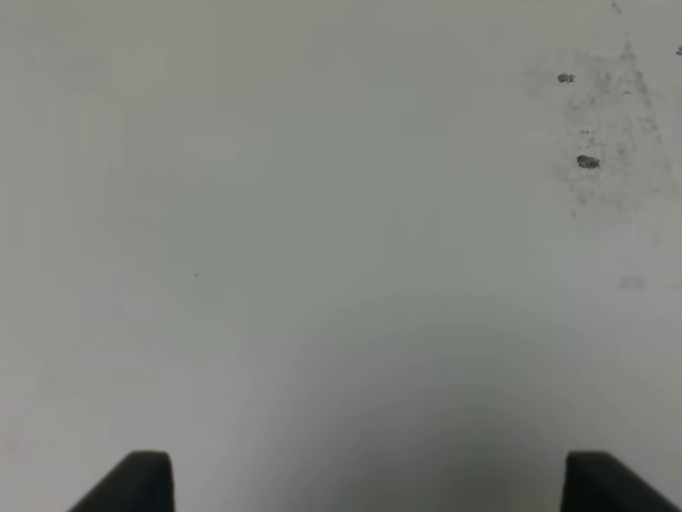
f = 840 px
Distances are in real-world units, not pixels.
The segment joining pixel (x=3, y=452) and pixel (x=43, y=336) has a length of 59 mm.
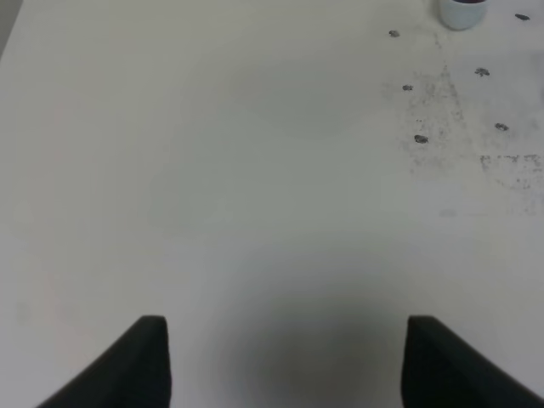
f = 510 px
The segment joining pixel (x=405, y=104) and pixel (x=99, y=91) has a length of 291 mm.
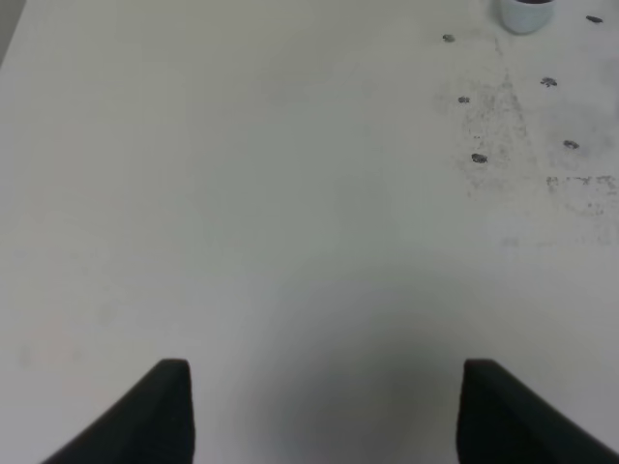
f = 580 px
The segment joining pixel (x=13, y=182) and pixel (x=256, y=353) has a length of 243 mm.
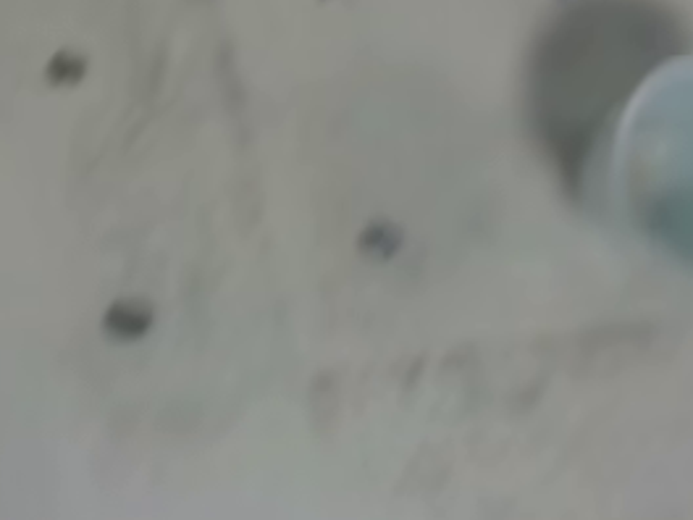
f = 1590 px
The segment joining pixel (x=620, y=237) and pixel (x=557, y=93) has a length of 43 mm.
